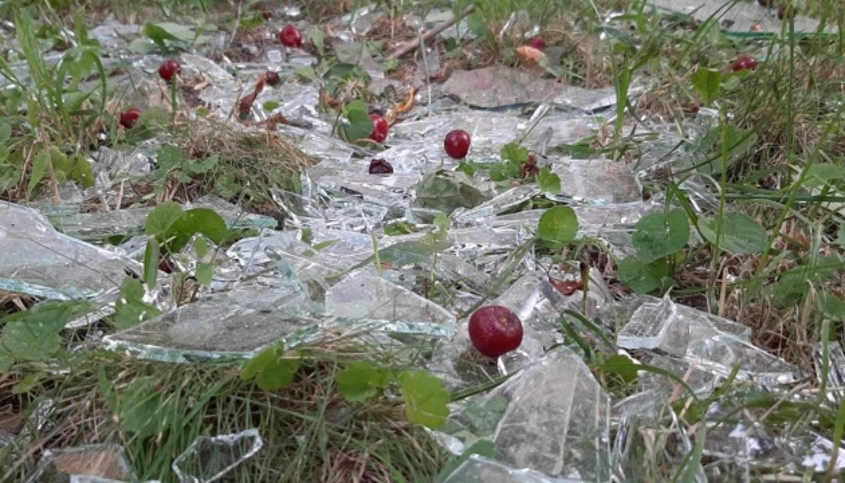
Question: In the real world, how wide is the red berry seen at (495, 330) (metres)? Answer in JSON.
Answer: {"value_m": 0.019}

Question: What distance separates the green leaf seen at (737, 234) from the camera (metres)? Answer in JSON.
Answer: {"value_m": 0.588}

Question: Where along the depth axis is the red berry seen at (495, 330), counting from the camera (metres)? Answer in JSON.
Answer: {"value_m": 0.526}

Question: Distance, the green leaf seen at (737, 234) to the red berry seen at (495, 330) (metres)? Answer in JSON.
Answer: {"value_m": 0.129}

